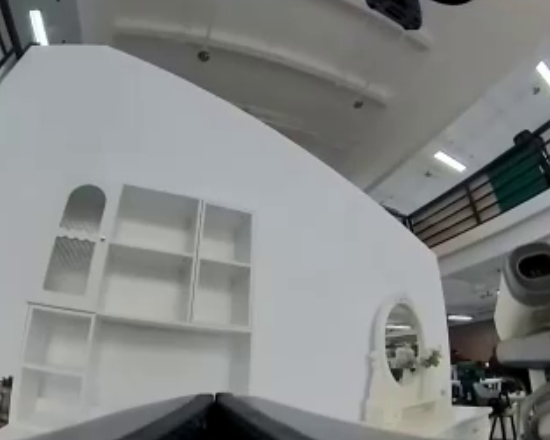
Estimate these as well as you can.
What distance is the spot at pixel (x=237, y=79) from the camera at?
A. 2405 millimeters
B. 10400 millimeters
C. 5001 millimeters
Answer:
C.
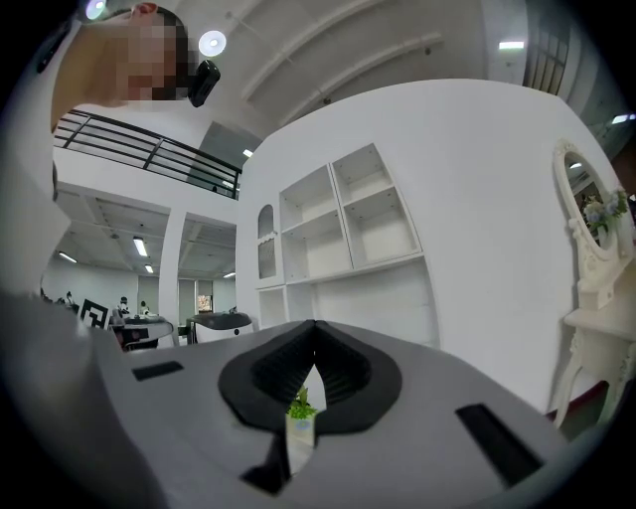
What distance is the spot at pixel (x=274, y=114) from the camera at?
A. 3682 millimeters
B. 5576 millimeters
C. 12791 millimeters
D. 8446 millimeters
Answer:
A.
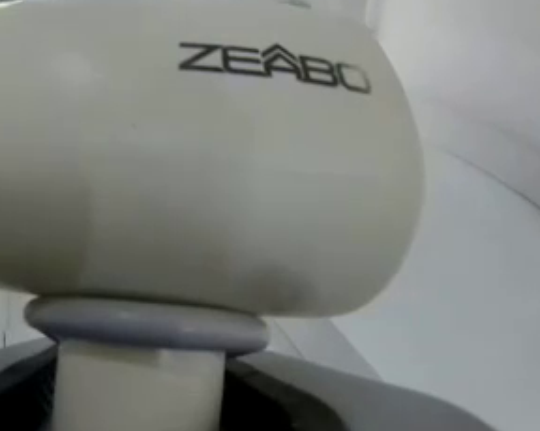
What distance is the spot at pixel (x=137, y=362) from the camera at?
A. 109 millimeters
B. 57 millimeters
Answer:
B.
